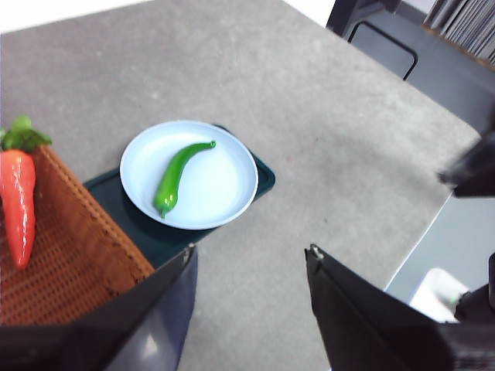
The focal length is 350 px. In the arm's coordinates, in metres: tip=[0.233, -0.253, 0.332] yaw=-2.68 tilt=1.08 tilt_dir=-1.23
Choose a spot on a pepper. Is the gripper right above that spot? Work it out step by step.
Pepper: pixel (167, 192)
Where the gripper would land: below the image
Gap right in the image ≈ -0.062 m
Gap up in the image ≈ 0.246 m
Image right, in the arm's axes = (cos(yaw), sin(yaw)) = (cos(-2.68), sin(-2.68)) = (-0.895, -0.445)
Image up, in the arm's axes = (-sin(yaw), cos(yaw)) = (0.445, -0.895)
Move = gap right * image right + gap up * image up = -0.062 * (-0.895, -0.445) + 0.246 * (0.445, -0.895) = (0.165, -0.193) m
Goal = tip + move = (0.233, -0.253) + (0.165, -0.193) = (0.398, -0.446) m
Length of the move = sqrt(0.165^2 + (-0.193)^2) = 0.254 m
Lined up (within 0.02 m)? 0.254 >= 0.02, so no
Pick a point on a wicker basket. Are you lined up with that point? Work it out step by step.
Wicker basket: pixel (85, 262)
Where the gripper would land: below the image
Gap right in the image ≈ -0.139 m
Gap up in the image ≈ 0.140 m
Image right, in the arm's axes = (cos(yaw), sin(yaw)) = (cos(-2.68), sin(-2.68)) = (-0.895, -0.445)
Image up, in the arm's axes = (-sin(yaw), cos(yaw)) = (0.445, -0.895)
Move = gap right * image right + gap up * image up = -0.139 * (-0.895, -0.445) + 0.140 * (0.445, -0.895) = (0.187, -0.063) m
Goal = tip + move = (0.233, -0.253) + (0.187, -0.063) = (0.420, -0.316) m
Length of the move = sqrt(0.187^2 + (-0.063)^2) = 0.197 m
Lined up (within 0.02 m)? 0.197 >= 0.02, so no
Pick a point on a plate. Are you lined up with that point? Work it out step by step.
Plate: pixel (219, 181)
Where the gripper would land: below the image
Gap right in the image ≈ 0.011 m
Gap up in the image ≈ 0.297 m
Image right, in the arm's axes = (cos(yaw), sin(yaw)) = (cos(-2.68), sin(-2.68)) = (-0.895, -0.445)
Image up, in the arm's axes = (-sin(yaw), cos(yaw)) = (0.445, -0.895)
Move = gap right * image right + gap up * image up = 0.011 * (-0.895, -0.445) + 0.297 * (0.445, -0.895) = (0.122, -0.271) m
Goal = tip + move = (0.233, -0.253) + (0.122, -0.271) = (0.355, -0.524) m
Length of the move = sqrt(0.122^2 + (-0.271)^2) = 0.297 m
Lined up (within 0.02 m)? 0.297 >= 0.02, so no
